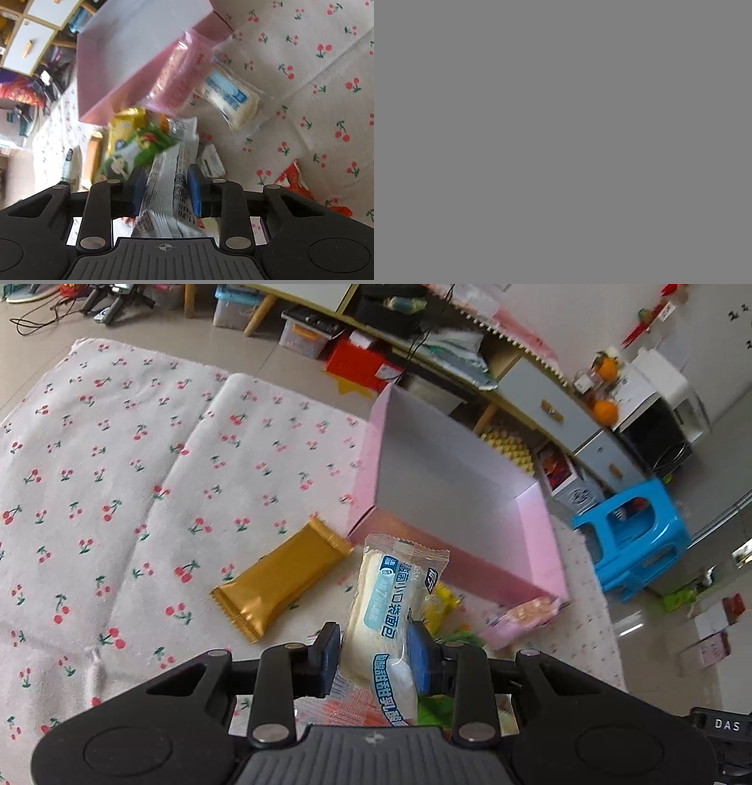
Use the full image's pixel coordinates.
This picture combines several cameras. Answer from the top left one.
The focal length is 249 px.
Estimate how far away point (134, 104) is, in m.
0.34
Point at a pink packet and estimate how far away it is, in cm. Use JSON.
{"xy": [182, 74], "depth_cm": 24.9}
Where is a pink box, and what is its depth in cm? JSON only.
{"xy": [113, 97], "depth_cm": 31.9}
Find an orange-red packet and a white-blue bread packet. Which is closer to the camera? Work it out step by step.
Orange-red packet: pixel (298, 181), depth ≈ 17.2 cm
White-blue bread packet: pixel (232, 97), depth ≈ 22.3 cm
Comparison: 17.2 < 22.3
Answer: orange-red packet
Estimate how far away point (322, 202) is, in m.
0.16
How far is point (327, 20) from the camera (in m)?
0.19
